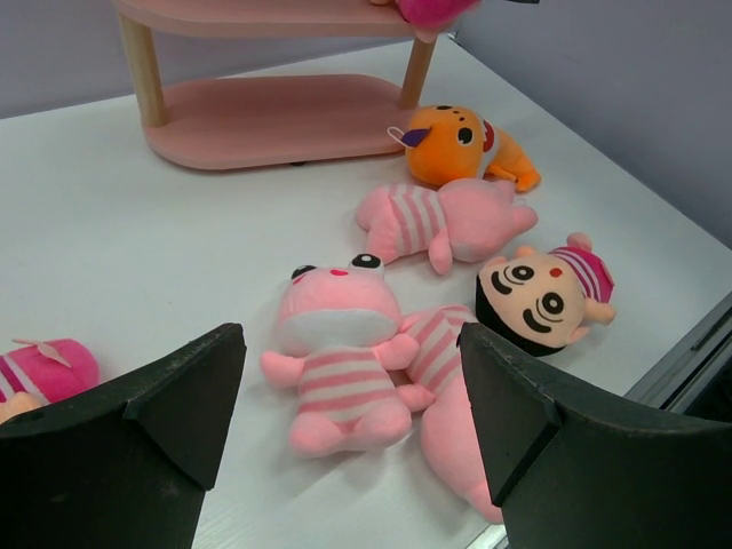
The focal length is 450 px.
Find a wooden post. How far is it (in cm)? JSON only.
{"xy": [135, 34], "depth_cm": 46.7}
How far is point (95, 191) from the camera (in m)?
0.515
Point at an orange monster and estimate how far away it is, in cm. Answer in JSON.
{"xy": [451, 143], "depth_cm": 54.6}
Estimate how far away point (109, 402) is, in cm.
8.2
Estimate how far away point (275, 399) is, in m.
0.410
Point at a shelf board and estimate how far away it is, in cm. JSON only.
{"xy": [191, 17], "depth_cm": 41.0}
